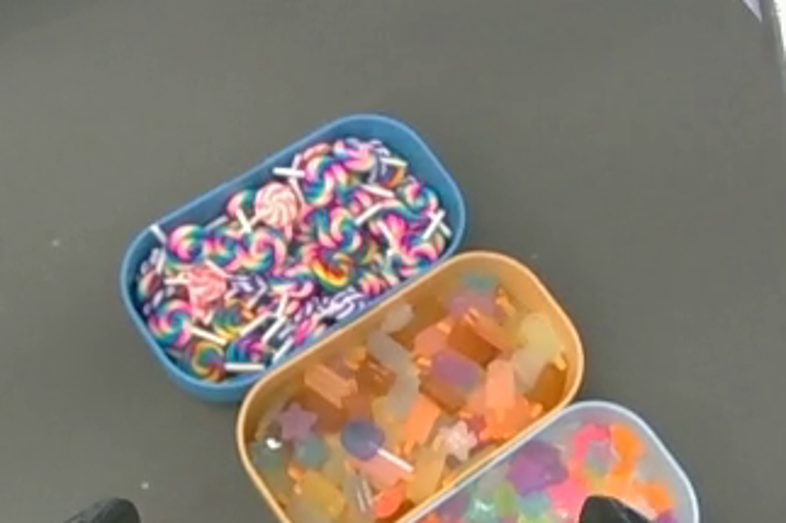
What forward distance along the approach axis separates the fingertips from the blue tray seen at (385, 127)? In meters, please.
0.384
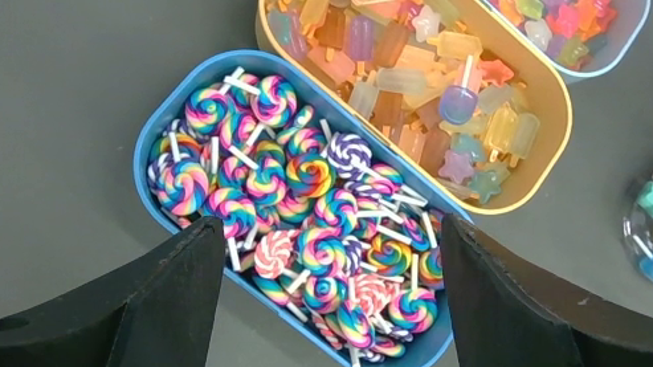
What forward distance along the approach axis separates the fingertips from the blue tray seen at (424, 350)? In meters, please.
0.020
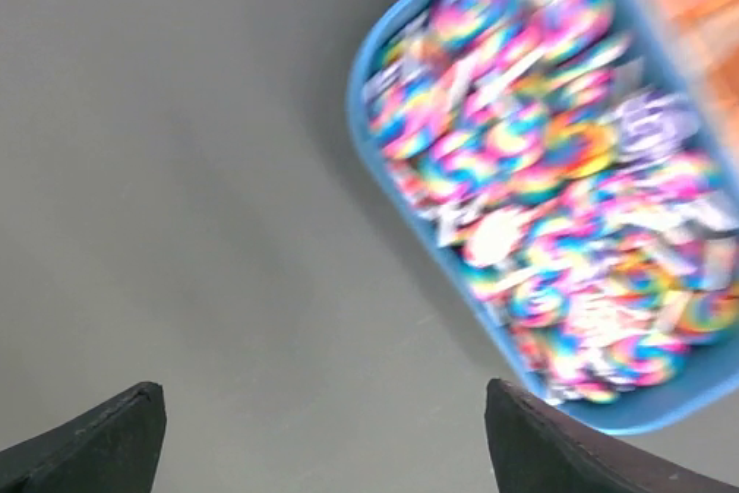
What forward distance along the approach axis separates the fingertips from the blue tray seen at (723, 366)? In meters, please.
0.053
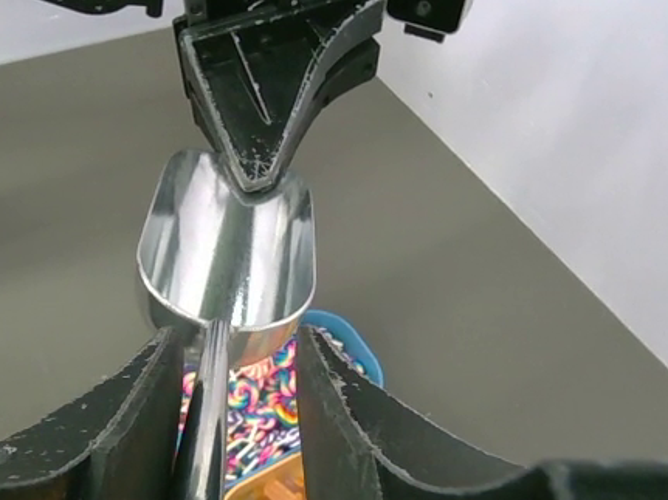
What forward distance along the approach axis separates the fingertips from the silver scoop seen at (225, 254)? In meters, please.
0.062
